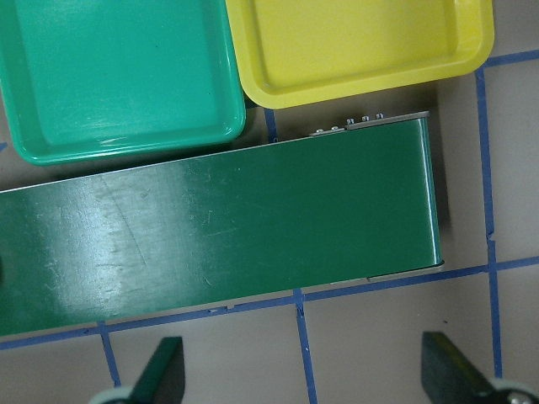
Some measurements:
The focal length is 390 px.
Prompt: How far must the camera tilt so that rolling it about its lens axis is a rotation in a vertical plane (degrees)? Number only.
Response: 80

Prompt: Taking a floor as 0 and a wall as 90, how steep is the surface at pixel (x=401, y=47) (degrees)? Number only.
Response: 1

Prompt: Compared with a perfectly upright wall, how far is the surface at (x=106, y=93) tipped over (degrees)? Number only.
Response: 90

